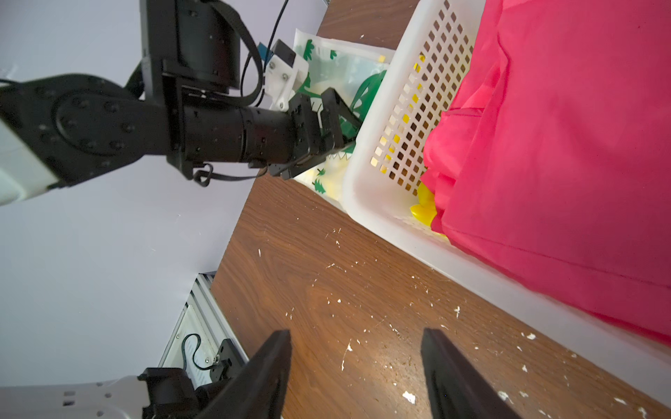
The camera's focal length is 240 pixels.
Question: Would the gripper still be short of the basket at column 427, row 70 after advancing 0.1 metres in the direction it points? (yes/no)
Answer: yes

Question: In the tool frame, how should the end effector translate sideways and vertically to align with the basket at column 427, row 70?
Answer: The gripper should go 80 millimetres right and 100 millimetres up.

